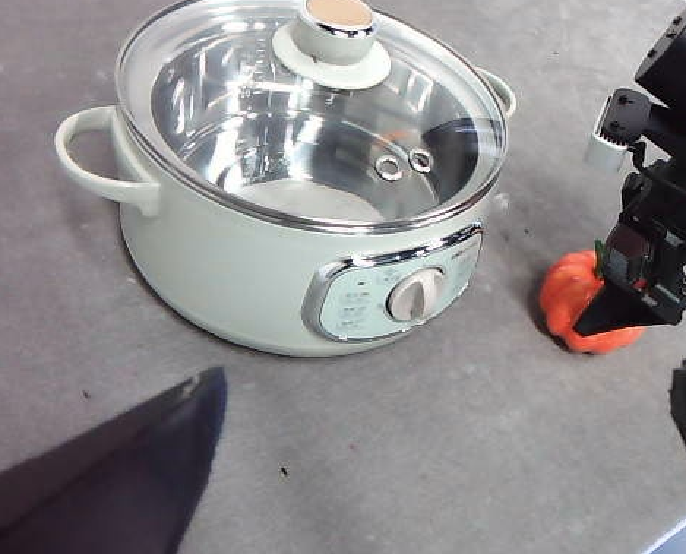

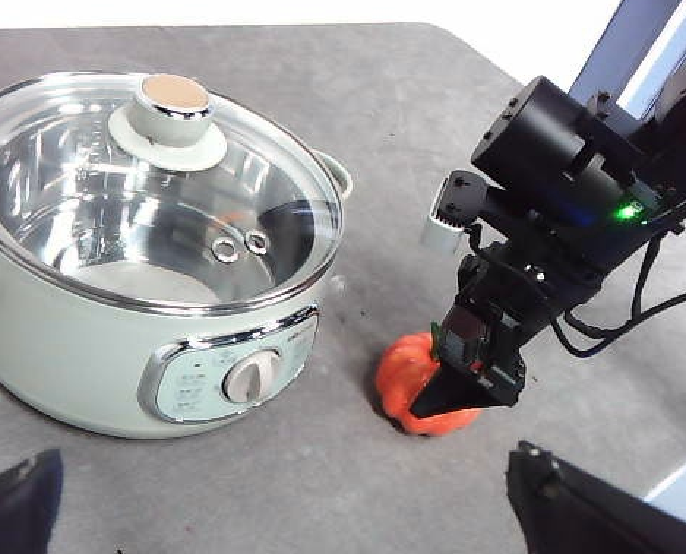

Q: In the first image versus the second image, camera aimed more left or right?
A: left
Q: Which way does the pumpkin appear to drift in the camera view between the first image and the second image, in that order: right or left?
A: left
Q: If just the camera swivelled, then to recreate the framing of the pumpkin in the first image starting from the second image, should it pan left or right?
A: left
